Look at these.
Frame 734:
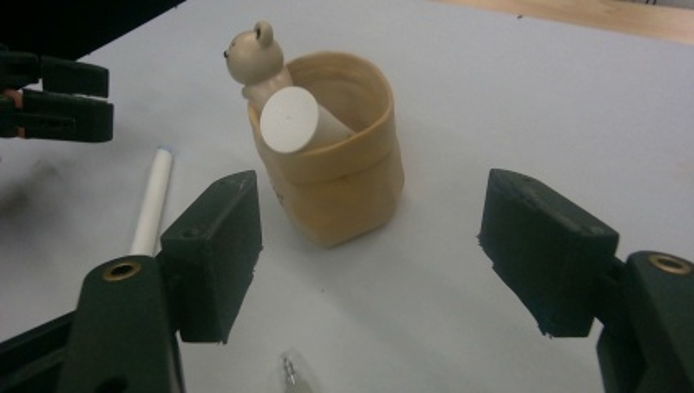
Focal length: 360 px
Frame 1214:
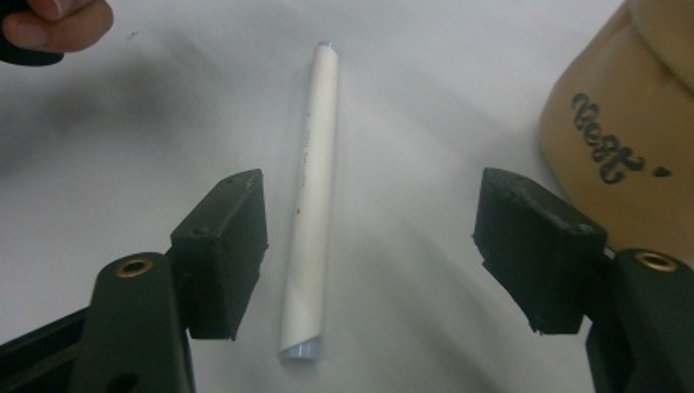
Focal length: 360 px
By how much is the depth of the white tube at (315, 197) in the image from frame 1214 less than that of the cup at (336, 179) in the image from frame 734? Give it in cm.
2.6 centimeters

